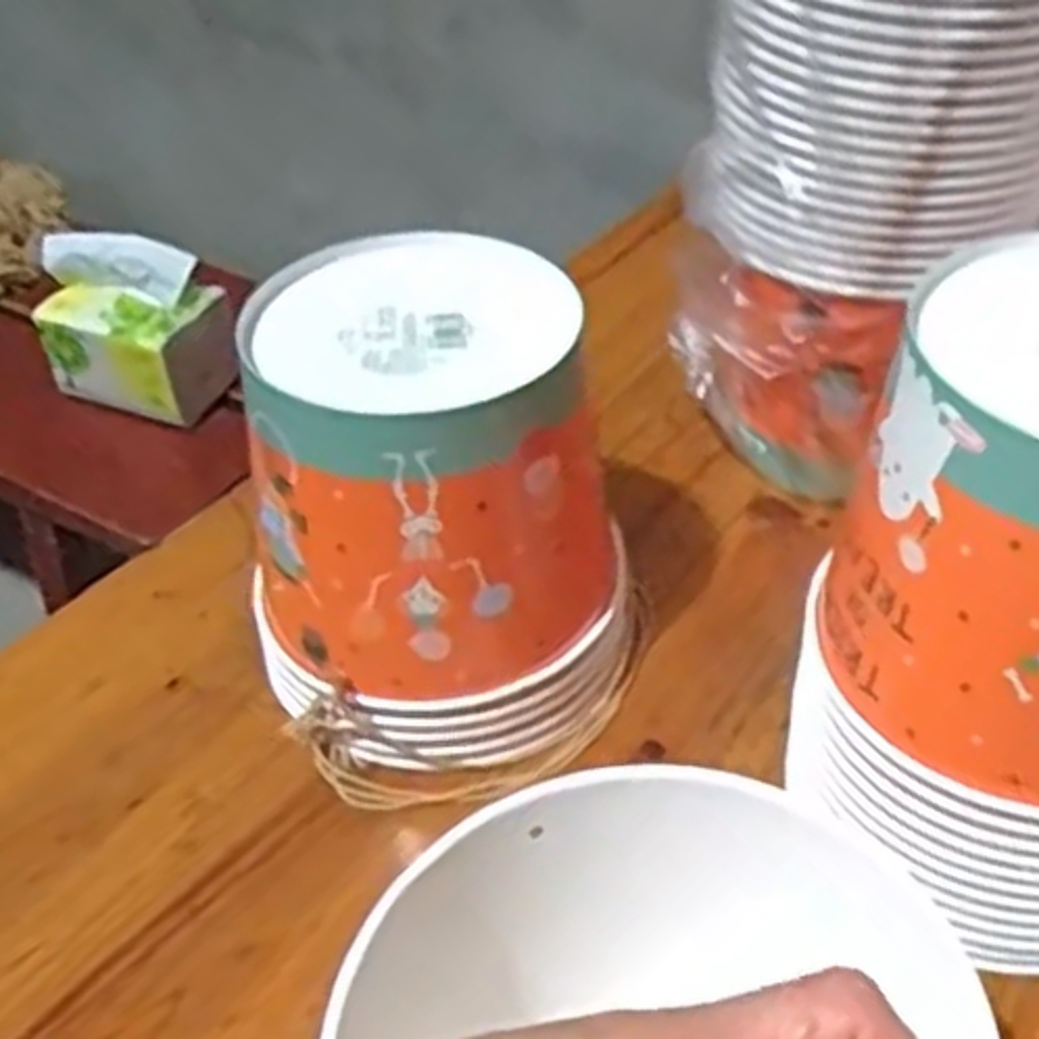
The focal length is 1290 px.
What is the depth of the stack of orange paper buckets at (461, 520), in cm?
54.8
